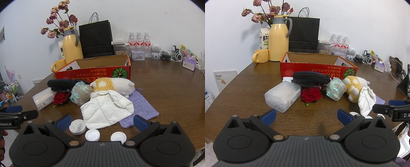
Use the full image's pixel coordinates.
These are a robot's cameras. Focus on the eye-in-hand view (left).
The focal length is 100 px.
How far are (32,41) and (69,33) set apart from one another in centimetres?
75.7

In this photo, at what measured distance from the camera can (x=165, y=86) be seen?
0.998 feet

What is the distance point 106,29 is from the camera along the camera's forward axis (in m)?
0.596

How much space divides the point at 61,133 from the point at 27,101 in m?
0.432

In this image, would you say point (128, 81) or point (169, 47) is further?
point (169, 47)

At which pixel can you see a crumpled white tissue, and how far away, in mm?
(106, 110), 204 mm

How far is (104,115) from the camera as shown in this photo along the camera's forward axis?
0.203 m

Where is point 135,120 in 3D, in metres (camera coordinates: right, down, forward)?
(0.045, 0.039, 0.123)

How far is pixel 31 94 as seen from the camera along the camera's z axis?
40.3 centimetres

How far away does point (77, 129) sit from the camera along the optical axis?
0.196m

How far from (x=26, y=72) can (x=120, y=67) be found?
1512 millimetres

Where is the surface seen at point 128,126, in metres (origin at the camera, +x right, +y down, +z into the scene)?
(0.056, 0.071, 0.189)

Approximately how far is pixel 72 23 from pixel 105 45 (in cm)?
32.2

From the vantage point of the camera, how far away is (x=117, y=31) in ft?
2.245

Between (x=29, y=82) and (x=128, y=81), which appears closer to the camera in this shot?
(x=128, y=81)

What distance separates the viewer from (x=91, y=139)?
0.553 feet

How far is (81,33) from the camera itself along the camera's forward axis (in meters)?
0.653

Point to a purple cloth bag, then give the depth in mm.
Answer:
[142,106], 233 mm

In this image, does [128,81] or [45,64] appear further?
[45,64]

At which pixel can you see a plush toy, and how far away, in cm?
(112,85), 25.7 cm
